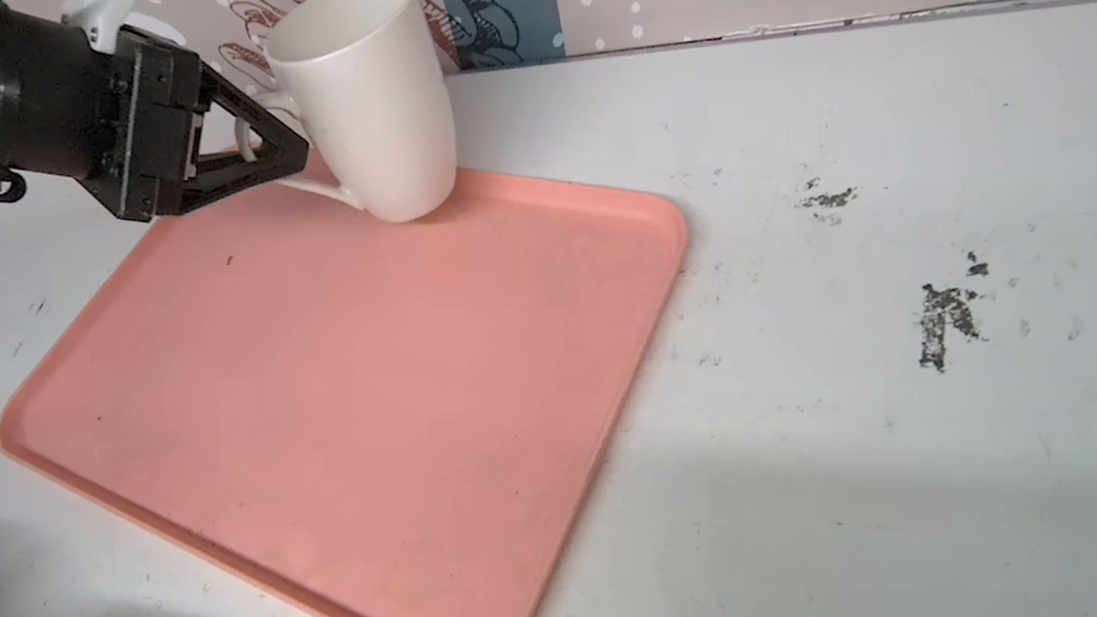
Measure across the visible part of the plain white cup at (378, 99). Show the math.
Physical span ≈ 7.6 cm
Edge pixels: (302, 125), (444, 78)
Apparent span = √((444 - 302)² + (125 - 78)²) = 150 px
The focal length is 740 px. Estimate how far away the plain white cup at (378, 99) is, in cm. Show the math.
Depth = focal length · physical span / apparent span = 740 · 7.6 / 150 = 37.5 cm
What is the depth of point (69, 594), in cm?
39.9
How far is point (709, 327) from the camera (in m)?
0.375
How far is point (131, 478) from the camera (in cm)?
42.8
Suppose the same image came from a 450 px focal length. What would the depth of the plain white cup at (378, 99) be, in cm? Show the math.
Depth = focal length · physical span / apparent span = 450 · 7.6 / 150 = 22.8 cm
